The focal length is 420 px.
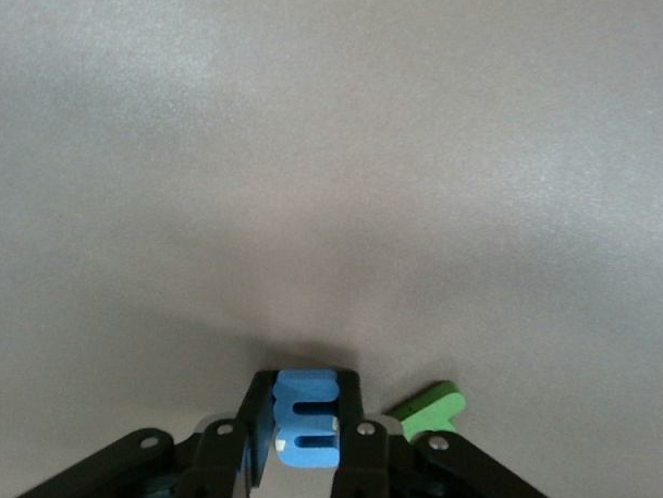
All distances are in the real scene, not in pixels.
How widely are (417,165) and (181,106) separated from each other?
80mm

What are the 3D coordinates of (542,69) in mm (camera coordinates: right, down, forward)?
(67, -57, 133)

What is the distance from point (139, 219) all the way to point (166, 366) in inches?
2.18

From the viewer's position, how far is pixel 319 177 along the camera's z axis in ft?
0.46

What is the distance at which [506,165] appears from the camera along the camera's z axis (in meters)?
0.14

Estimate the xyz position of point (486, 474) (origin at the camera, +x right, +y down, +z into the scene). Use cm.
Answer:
(3.6, 5.2, 9.7)

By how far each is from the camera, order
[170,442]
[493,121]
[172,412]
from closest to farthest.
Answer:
[170,442], [493,121], [172,412]

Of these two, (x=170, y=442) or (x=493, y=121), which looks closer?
(x=170, y=442)

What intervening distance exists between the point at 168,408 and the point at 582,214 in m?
0.17

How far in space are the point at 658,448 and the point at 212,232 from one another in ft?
0.61

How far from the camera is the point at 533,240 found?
14.4 cm

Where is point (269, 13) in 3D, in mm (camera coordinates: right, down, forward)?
(-19, -74, 132)

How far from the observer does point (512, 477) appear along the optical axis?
0.10m

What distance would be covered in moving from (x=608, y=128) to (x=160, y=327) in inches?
6.61

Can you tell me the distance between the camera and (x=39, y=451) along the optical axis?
16.5cm

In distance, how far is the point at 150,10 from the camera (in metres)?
0.13

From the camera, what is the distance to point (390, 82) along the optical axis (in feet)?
0.44

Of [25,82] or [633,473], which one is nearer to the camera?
[25,82]

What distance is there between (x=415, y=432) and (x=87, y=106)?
0.521 ft

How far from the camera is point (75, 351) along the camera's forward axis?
0.16 m

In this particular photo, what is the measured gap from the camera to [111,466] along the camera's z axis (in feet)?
0.33

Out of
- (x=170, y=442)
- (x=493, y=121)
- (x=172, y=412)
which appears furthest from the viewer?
(x=172, y=412)
